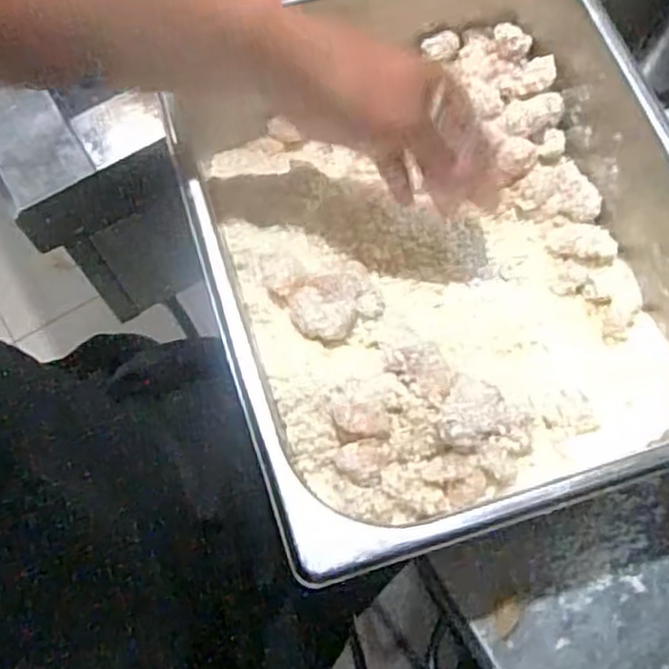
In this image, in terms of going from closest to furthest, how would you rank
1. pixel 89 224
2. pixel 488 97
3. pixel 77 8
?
pixel 77 8 → pixel 488 97 → pixel 89 224

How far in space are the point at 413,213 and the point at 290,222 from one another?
0.093 metres

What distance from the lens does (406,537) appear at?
1.114ft

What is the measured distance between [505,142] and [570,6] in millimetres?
95

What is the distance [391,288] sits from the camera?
433 millimetres

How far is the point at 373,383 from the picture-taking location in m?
0.396

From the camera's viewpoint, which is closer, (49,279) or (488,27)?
(488,27)

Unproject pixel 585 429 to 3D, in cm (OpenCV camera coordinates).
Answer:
(13.3, 5.0, 40.1)

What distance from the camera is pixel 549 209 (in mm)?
482

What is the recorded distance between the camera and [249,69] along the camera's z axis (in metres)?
0.356

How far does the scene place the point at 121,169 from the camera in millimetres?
552

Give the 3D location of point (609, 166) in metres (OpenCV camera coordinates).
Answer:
(0.165, -0.101, 0.457)

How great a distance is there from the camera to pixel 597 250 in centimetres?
46.1

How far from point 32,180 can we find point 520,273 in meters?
0.347

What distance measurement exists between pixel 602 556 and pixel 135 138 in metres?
0.419

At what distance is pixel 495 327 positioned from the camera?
0.462 m

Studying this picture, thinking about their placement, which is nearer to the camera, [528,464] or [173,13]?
[173,13]

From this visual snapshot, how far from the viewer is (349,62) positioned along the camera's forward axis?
1.151ft

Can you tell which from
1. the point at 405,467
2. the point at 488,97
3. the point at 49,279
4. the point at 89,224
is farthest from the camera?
the point at 49,279

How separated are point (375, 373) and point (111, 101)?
0.315 metres

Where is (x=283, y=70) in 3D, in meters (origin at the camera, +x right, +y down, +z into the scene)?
(-0.024, -0.123, 0.355)

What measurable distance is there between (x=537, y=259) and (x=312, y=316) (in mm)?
169

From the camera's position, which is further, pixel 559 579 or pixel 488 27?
pixel 488 27
